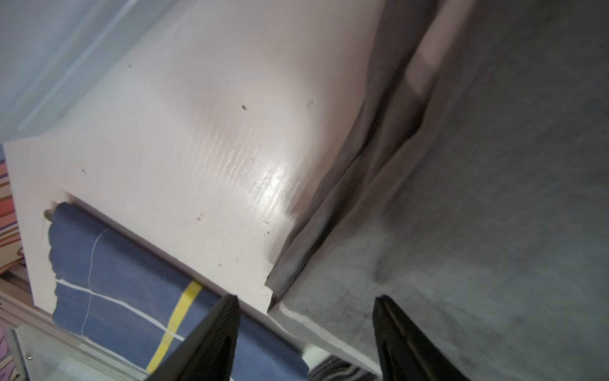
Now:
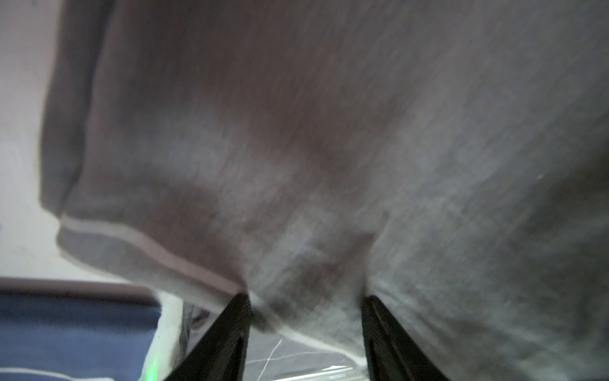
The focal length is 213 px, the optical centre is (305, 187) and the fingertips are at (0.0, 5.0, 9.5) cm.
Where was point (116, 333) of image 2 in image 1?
[285, 370]
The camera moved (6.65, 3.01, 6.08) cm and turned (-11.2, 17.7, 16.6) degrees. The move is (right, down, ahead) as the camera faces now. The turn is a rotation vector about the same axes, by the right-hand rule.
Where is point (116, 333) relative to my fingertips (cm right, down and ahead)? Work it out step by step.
In image 1: (285, 370)
Lens distortion: small
Without the rotation = (285, 370) rotated by (11.2, -17.7, -16.6) degrees = (267, 320)
Shift in x = 267 − 116 = 151 px
Pixels from centre = 267 − 305 = -38 px
Depth = (focal length × move right − pixels from centre × move ahead) / shift = (213 × 6.65 − (-38) × 6.08) / 151 = (1416.45 − (-231.04)) / 151 = 1647.49 / 151 = 10.9 cm
Right of the camera ≈ -9.7 cm
Down from the camera ≈ 7.0 cm
From the fingertips = (right, down, depth) − fingertips = (-9.7, 7.0, 10.9) − (0.0, 5.0, 9.5) = (-9.7, 2.0, 1.4) cm
Between the fingers? no
